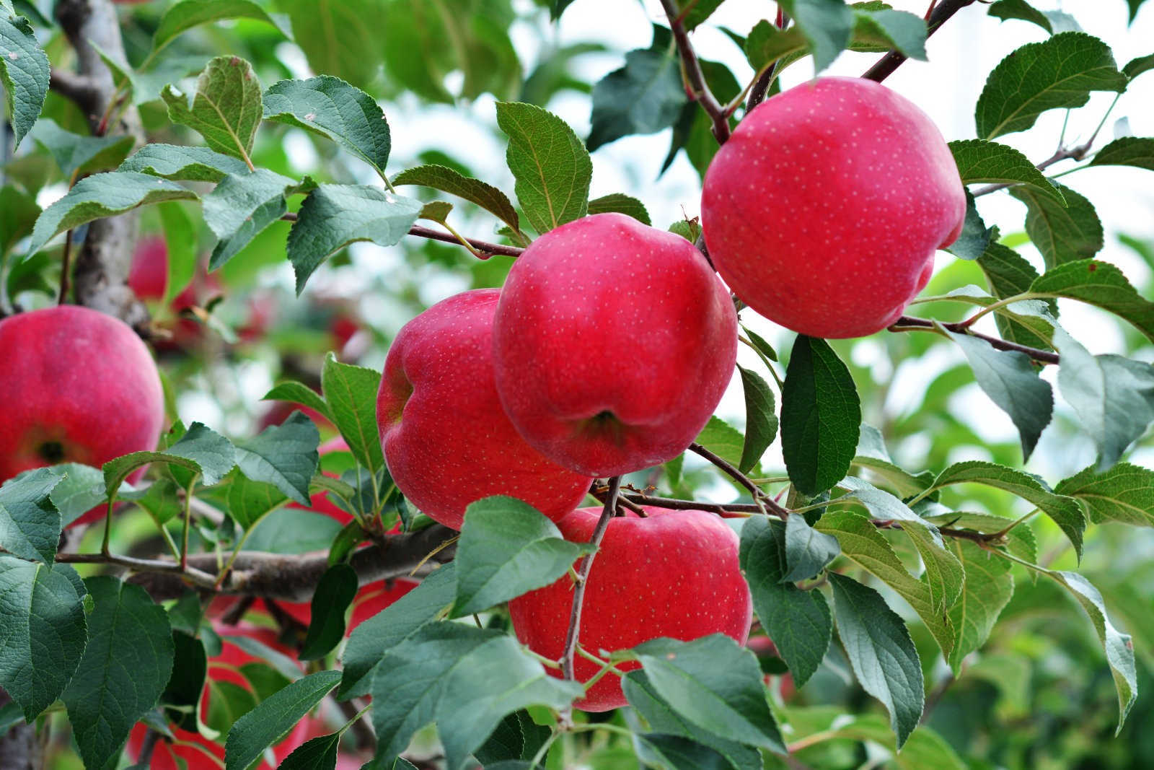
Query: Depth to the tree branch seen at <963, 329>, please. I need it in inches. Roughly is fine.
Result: 21 inches.
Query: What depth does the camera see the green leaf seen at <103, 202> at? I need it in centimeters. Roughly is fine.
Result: 50 centimeters.
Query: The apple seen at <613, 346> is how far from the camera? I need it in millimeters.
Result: 503 millimeters.
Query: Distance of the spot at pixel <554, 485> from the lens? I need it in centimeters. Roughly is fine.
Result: 56 centimeters.
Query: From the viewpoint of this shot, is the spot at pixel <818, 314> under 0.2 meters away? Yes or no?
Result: No.
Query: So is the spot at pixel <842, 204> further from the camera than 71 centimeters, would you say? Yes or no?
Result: No.
